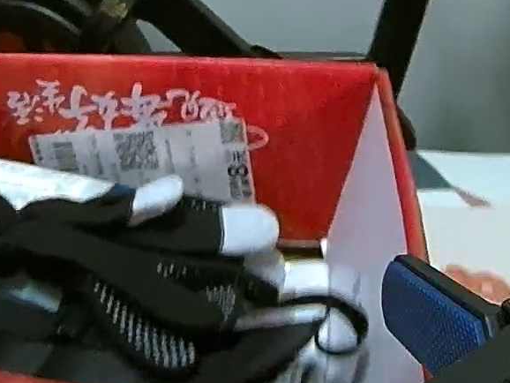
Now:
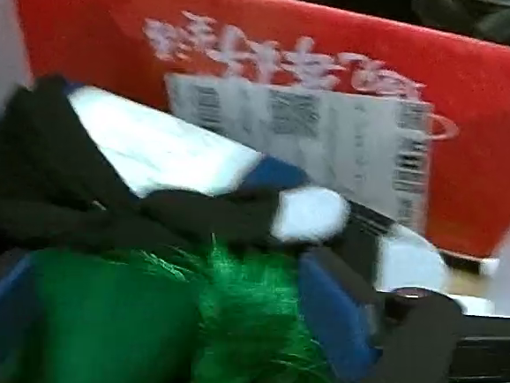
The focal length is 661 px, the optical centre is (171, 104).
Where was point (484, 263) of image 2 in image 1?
[319, 245]
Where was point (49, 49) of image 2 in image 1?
out of view
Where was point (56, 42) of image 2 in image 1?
out of view
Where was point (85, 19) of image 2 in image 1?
out of view
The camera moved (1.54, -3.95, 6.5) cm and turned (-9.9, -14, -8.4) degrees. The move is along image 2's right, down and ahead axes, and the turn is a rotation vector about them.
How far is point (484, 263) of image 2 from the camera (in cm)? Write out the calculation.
In image 1: (319, 245)
Lens distortion: too large to triangulate
Estimated depth ≈ 29.0 cm
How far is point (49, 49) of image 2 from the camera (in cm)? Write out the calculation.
In image 1: out of view, so can't triangulate
Estimated depth ≈ 36.2 cm
